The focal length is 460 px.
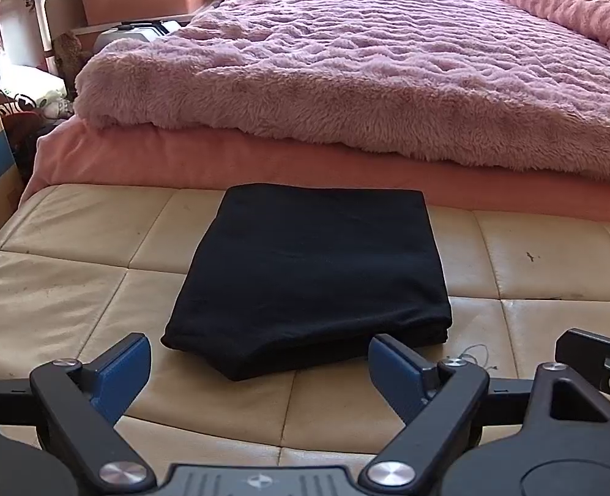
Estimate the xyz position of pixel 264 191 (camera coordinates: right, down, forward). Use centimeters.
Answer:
(-4.8, -6.6, 53.0)

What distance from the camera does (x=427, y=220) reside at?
48.2cm

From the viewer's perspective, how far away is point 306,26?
1001mm

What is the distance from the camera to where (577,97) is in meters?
0.661

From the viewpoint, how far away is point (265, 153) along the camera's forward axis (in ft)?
2.003

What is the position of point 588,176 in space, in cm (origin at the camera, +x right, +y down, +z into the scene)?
(43.6, -10.4, 59.0)

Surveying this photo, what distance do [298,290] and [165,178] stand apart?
11.82 inches

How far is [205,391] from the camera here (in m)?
0.356

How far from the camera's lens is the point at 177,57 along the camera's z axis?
1.966 feet

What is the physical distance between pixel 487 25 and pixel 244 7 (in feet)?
2.548

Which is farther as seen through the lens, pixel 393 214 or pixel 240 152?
pixel 240 152

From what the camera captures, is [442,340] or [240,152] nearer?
[442,340]

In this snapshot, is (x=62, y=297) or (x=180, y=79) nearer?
(x=62, y=297)

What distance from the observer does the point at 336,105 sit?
0.589 metres

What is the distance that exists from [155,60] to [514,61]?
756 millimetres

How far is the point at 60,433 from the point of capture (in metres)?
0.069
